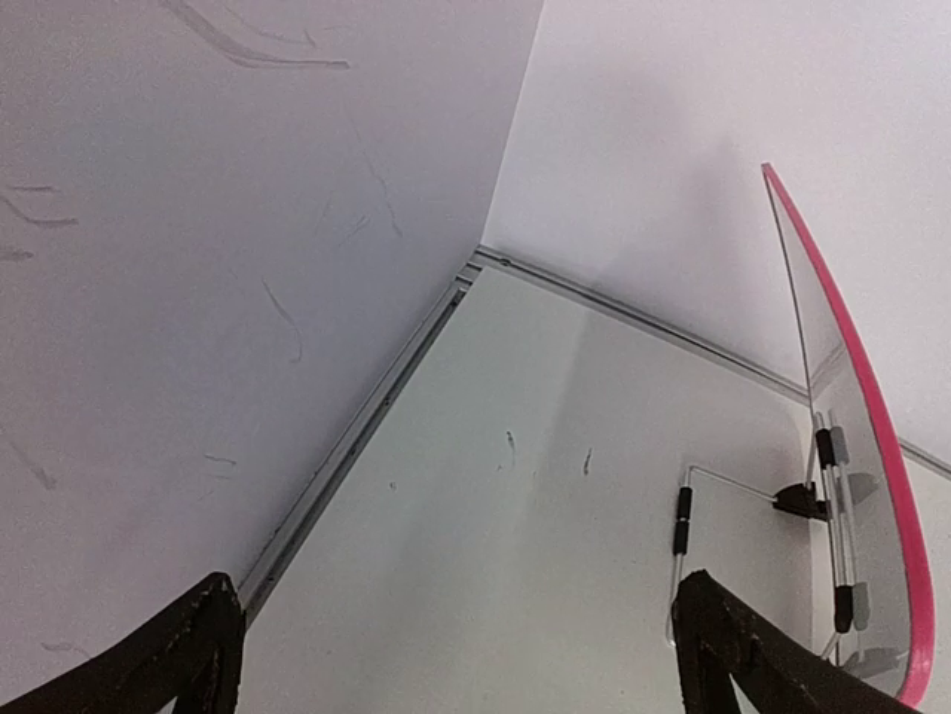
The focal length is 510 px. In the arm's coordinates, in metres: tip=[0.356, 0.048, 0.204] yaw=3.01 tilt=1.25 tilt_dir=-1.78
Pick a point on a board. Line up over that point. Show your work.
Board: at (880, 446)
Spot straight below the gripper: (385, 701)
Offset right in the image ≈ 0.122 m
Offset up in the image ≈ 0.030 m
Image right, in the arm's axes = (cos(yaw), sin(yaw)) = (cos(3.01), sin(3.01)) = (-0.991, 0.131)
Image up, in the arm's axes = (-sin(yaw), cos(yaw)) = (-0.131, -0.991)
Move = offset right × image right + offset up × image up = 0.122 × (-0.991, 0.131) + 0.030 × (-0.131, -0.991) = (-0.125, -0.014) m
New position = tip + move = (0.356, 0.048) + (-0.125, -0.014) = (0.231, 0.034) m
Length of the move = √((-0.125)² + (-0.014)²) = 0.126 m
Lined up before the move (within 0.02 m)? 0.126 ≥ 0.02, so no
